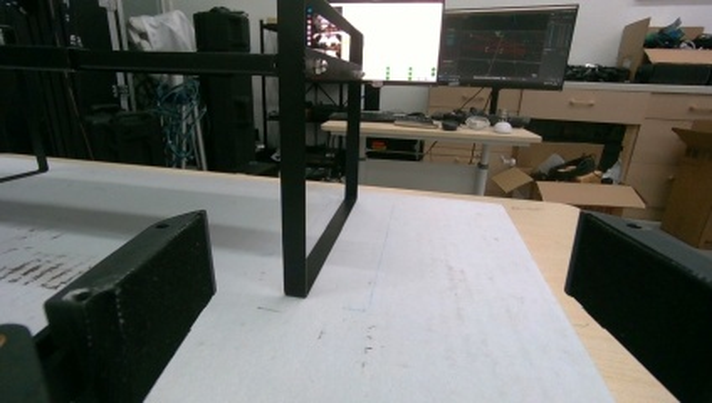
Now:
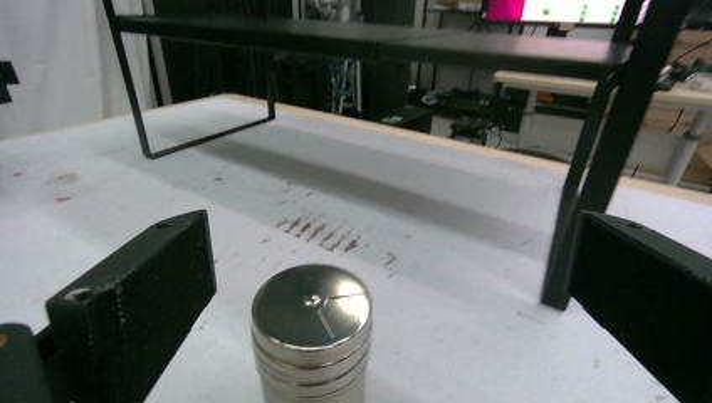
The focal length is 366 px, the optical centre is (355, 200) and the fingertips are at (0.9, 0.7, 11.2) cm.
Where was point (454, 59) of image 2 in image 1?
[148, 62]
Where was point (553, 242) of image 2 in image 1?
[317, 243]
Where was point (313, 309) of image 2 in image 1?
out of view
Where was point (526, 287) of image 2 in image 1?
[276, 285]
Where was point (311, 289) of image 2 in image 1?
out of view
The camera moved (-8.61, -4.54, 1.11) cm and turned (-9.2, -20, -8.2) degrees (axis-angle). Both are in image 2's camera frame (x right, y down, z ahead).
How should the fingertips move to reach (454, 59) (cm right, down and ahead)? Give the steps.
Match in image 1: (148, 62)
Lens distortion: small
Corrected for the turn = (148, 62) rotated by (9.2, 20, 8.2) degrees = (308, -8)
Shift in x = 308 - 454 = -146 px
Pixels from centre = 308 - 355 = -47 px
Depth = (focal length * move right - pixels from centre * move ahead) / shift = (366 * (-8.61) - (-47) * 1.11) / (-146) = (-3151.26 - (-52.17)) / (-146) = -3099.09 / (-146) = 21.2 cm
Right of the camera = (x - centre x) * depth / focal length = (454 - 355) * 21.2 / 366 = 5.7 cm
Down from the camera = (y - centre y) * depth / focal length = (59 - 200) * 21.2 / 366 = -8.2 cm
Offset = (right, down, depth) - fingertips = (5.7, -8.2, 21.2) - (0.9, 0.7, 11.2) = (4.8, -8.9, 10.0) cm
Between the fingers? no
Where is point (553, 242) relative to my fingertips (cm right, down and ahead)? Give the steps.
Match in image 1: (317, 243)
Lens distortion: small
Corrected for the turn = (317, 243) rotated by (9.2, 20, 8.2) degrees = (445, 187)
Shift in x = 445 - 553 = -108 px
Pixels from centre = 445 - 355 = 90 px
Depth = (focal length * move right - pixels from centre * move ahead) / shift = (366 * (-8.61) - 90 * 1.11) / (-108) = (-3151.26 - 99.9) / (-108) = -3251.16 / (-108) = 30.1 cm
Right of the camera = (x - centre x) * depth / focal length = (553 - 355) * 30.1 / 366 = 16.3 cm
Down from the camera = (y - centre y) * depth / focal length = (242 - 200) * 30.1 / 366 = 3.5 cm
Offset = (right, down, depth) - fingertips = (16.3, 3.5, 30.1) - (0.9, 0.7, 11.2) = (15.4, 2.8, 18.9) cm
Between the fingers? no
